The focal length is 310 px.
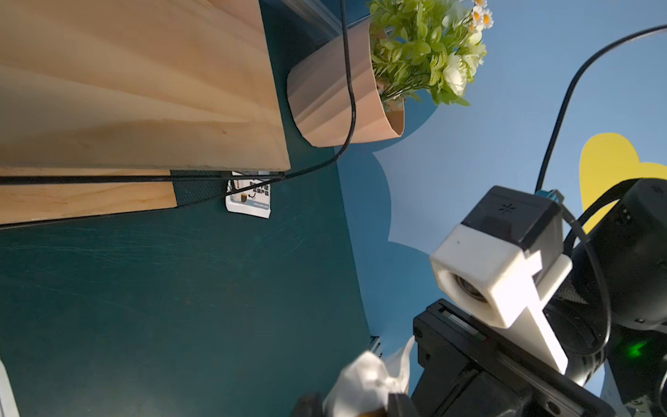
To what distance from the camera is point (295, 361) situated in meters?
0.52

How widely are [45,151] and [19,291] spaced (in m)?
0.18

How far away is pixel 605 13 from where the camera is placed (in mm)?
527

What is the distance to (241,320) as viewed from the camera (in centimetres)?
42.7

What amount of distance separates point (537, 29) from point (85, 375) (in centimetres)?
80.8

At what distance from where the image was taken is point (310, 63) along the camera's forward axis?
1.817 ft

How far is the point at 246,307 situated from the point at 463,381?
34.6 cm

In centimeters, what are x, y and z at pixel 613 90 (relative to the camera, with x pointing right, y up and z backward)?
(50.2, 19.7, -52.8)

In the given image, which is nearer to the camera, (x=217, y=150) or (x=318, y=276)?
(x=217, y=150)

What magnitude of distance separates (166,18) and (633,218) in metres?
0.28

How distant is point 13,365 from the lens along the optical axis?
23.9cm

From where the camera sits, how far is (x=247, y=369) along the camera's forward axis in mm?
426

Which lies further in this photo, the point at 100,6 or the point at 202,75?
the point at 202,75

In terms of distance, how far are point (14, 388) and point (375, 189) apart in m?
0.63

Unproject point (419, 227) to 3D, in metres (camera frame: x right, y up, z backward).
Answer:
(0.204, -0.045, -0.722)

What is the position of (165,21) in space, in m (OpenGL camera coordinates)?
(-0.096, 0.100, -0.190)

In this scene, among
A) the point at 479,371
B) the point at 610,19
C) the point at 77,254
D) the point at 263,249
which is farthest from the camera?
the point at 610,19

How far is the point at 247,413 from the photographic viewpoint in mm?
416

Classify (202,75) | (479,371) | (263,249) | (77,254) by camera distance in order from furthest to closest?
1. (263,249)
2. (77,254)
3. (202,75)
4. (479,371)

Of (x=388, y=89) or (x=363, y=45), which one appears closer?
(x=363, y=45)

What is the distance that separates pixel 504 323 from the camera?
4.33 inches

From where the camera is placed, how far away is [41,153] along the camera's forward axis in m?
0.13

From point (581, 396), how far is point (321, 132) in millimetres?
520
